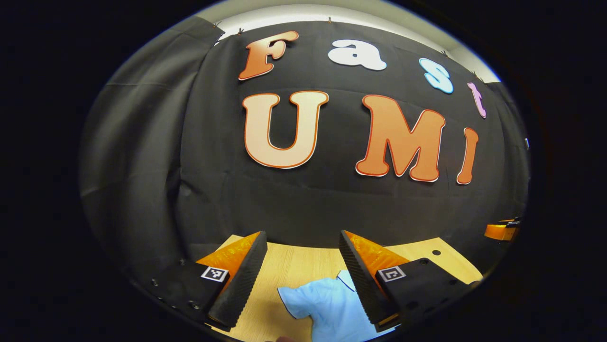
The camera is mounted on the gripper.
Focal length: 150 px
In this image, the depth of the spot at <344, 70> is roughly 16 inches.
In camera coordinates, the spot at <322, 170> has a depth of 20 inches.
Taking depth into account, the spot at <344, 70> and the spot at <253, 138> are 18 inches apart.
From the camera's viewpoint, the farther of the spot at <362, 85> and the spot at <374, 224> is the spot at <374, 224>.
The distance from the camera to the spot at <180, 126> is 18 inches.
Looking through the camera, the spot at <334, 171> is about 20 inches away.
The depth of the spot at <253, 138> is 21 inches.
